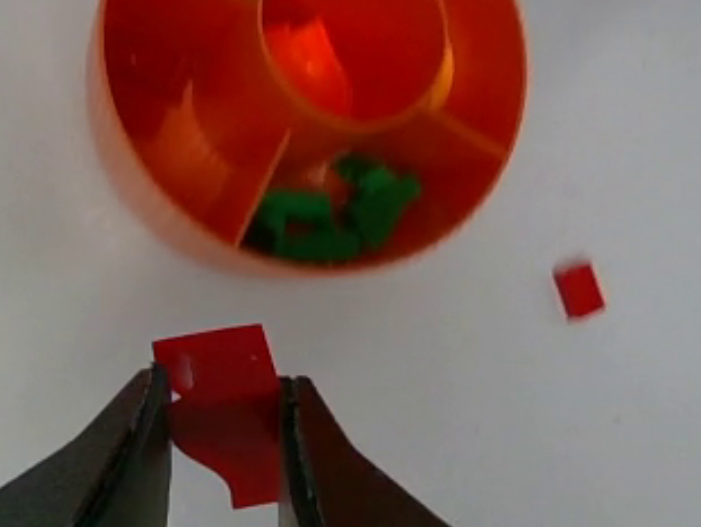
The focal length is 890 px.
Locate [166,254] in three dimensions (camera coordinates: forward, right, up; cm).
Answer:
(36.2, -7.7, 0.4)

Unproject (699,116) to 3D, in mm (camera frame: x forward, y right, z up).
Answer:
(467, 175, 74)

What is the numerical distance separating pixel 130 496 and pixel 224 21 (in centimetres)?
21.7

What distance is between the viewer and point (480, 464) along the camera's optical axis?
1.341 ft

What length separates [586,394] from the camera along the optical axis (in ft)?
1.42

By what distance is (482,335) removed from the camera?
41.4 cm

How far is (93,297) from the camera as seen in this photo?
1.148 feet

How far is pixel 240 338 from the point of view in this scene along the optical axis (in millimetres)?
144

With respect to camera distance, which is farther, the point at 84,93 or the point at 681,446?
the point at 681,446

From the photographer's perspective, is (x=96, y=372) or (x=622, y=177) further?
(x=622, y=177)

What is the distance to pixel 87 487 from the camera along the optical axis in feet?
0.30

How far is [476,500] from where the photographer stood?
0.41 m

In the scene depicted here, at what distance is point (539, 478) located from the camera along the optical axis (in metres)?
0.42

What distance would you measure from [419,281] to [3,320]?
0.592ft

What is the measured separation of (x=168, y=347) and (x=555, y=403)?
31.4 centimetres

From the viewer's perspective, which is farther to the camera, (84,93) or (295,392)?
(84,93)

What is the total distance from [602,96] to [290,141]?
21.7cm

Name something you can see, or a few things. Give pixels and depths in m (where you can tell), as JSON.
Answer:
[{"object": "bowl", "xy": [118, 109]}, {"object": "red lego", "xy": [224, 392], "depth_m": 0.142}, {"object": "central cup", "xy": [313, 64], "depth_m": 0.330}]
